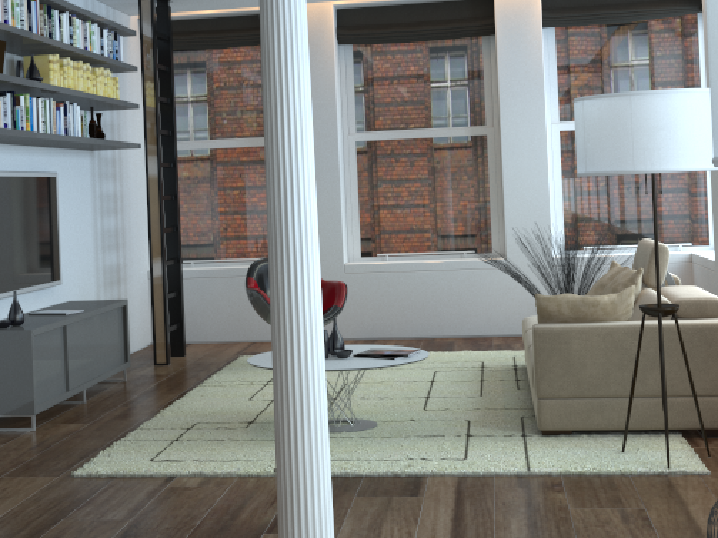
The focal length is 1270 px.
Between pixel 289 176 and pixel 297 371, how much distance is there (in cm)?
65

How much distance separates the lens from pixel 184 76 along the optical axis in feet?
38.6

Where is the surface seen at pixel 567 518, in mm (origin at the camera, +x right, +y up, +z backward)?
(820, -986, -5192)

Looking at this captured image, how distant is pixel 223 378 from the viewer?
30.0 ft

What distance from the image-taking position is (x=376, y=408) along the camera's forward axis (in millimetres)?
7720

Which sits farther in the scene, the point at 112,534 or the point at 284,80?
the point at 112,534

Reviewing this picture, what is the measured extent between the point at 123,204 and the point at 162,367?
1.62 meters

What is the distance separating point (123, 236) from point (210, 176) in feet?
4.25

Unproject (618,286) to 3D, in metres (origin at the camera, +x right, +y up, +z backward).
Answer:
(1.50, -0.09, -7.52)

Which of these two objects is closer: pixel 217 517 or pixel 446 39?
pixel 217 517

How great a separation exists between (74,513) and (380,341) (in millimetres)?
5908

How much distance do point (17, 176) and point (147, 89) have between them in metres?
2.05

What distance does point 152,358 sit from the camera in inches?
416

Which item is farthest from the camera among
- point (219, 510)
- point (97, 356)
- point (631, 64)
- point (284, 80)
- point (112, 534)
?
point (631, 64)

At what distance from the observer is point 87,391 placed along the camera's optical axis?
8881 mm

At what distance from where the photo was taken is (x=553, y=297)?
22.3 feet

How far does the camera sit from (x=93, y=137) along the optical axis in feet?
29.3

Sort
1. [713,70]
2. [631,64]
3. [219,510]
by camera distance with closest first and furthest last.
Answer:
[713,70]
[219,510]
[631,64]

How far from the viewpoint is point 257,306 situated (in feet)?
31.3

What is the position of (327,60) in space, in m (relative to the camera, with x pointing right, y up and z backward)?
(-0.28, 1.86, -11.24)

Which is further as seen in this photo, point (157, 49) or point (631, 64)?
point (631, 64)

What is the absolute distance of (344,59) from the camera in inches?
455

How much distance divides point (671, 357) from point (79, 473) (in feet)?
9.98
